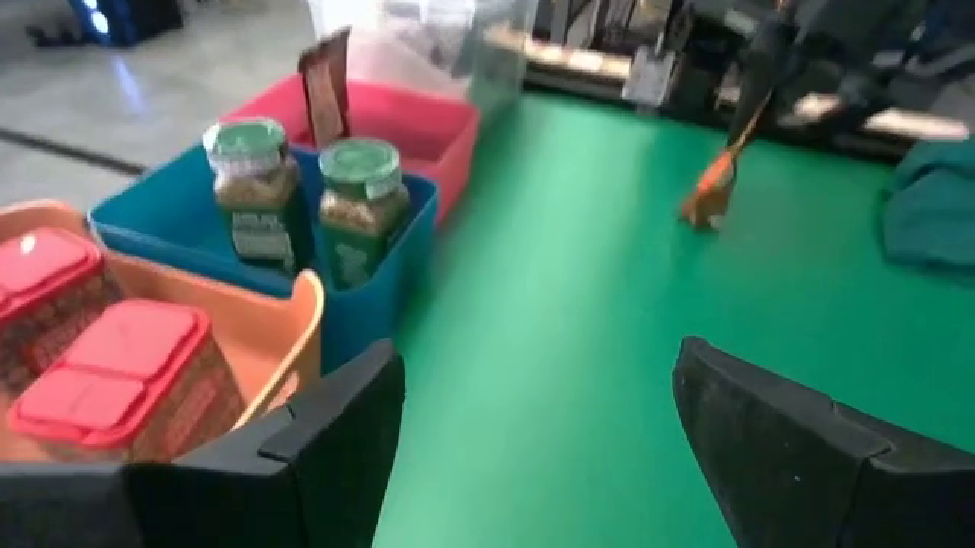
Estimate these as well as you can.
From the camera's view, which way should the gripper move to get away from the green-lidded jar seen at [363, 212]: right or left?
Right
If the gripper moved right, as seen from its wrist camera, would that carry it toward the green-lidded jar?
No
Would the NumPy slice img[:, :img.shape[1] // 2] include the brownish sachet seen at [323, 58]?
Yes
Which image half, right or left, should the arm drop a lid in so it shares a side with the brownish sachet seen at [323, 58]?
Left
